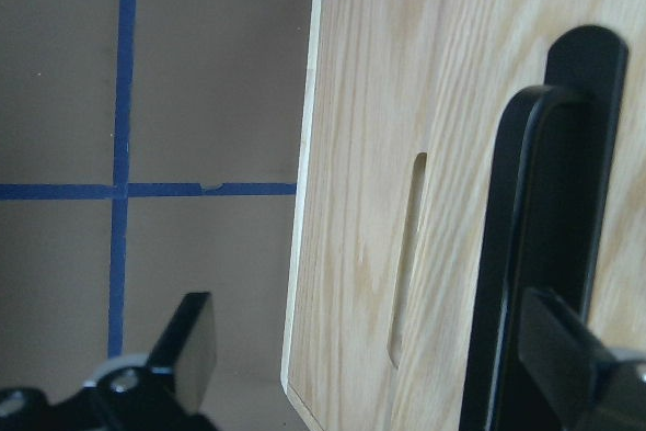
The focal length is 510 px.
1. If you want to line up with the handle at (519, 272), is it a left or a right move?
right
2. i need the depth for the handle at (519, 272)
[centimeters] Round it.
17 centimetres
